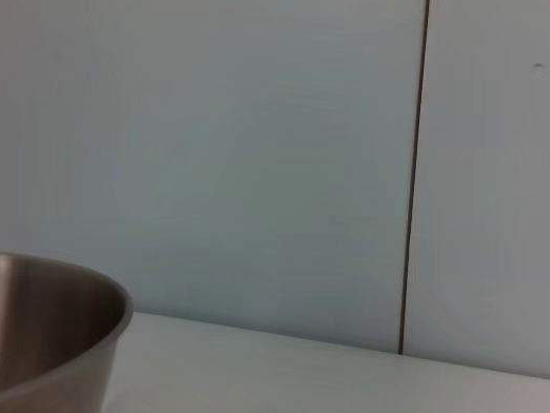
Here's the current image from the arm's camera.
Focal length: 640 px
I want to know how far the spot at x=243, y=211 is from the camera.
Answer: Roughly 50.4 centimetres.
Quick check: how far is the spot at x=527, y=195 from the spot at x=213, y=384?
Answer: Roughly 24.3 centimetres.
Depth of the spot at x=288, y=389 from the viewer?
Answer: Roughly 40.9 centimetres.
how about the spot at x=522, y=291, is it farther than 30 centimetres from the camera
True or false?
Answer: True.
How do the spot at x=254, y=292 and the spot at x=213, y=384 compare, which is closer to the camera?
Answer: The spot at x=213, y=384.
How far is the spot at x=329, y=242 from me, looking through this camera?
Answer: Roughly 48.4 centimetres.
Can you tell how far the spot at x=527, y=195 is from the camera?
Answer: Roughly 43.0 centimetres.
